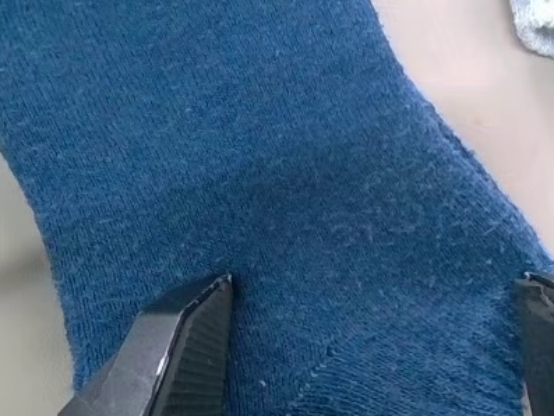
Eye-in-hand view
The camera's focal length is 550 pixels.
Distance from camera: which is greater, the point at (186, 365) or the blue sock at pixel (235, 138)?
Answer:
blue sock at pixel (235, 138)
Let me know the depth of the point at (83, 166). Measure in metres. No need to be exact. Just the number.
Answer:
0.10
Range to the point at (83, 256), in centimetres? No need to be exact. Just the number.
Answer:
10
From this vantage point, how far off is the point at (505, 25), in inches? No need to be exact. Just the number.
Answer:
6
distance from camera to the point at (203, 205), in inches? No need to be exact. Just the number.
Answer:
4
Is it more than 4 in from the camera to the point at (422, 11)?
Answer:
yes
